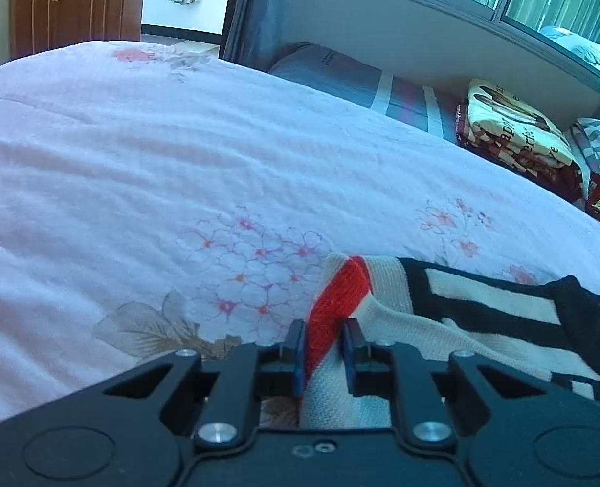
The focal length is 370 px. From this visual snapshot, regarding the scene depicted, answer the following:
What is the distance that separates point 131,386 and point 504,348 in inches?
7.14

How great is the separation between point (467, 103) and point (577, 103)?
2.517 feet

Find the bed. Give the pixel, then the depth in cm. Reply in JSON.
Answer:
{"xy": [139, 183], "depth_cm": 20.9}

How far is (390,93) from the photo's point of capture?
129.7 centimetres

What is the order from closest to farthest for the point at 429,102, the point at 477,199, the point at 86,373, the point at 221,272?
the point at 86,373, the point at 221,272, the point at 477,199, the point at 429,102

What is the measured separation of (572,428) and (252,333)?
13.2 centimetres

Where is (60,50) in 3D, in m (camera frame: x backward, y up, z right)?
(-0.352, 0.251, -0.320)

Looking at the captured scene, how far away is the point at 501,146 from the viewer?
39.68 inches

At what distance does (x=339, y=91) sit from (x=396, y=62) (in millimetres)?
551

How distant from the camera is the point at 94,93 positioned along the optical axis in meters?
0.281

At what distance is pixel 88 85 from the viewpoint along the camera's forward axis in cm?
29.1

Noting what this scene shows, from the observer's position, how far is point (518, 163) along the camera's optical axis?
39.62 inches

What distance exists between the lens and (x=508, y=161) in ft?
3.333

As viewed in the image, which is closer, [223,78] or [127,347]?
[127,347]

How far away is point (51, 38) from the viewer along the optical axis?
4.225ft

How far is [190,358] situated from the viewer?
0.093m

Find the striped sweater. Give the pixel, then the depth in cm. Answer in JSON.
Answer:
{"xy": [482, 301], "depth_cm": 19.3}

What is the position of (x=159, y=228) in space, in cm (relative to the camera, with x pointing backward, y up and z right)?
(-18.9, 0.8, -7.7)

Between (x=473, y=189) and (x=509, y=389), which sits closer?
(x=509, y=389)
